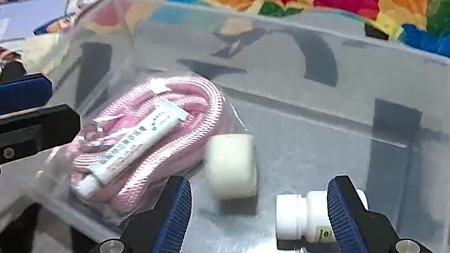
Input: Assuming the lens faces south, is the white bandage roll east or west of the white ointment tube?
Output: West
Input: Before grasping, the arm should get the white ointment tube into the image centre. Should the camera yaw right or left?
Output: Left
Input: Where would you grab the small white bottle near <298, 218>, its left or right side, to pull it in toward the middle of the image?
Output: Left
